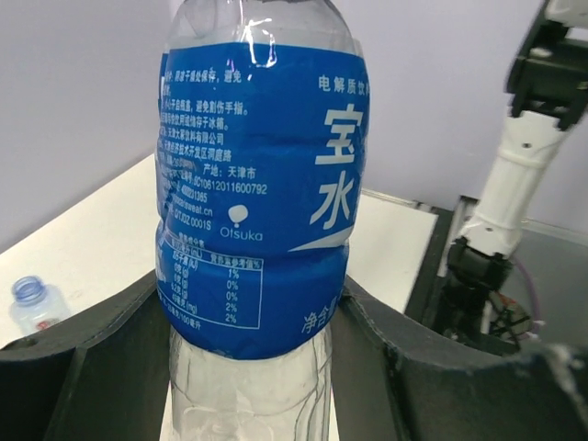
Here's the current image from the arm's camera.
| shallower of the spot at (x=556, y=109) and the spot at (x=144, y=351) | The spot at (x=144, y=351). |
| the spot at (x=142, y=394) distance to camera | 99 millimeters. |
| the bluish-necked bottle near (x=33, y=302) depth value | 425 millimeters. |
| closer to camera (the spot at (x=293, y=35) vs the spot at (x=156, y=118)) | The spot at (x=293, y=35). |
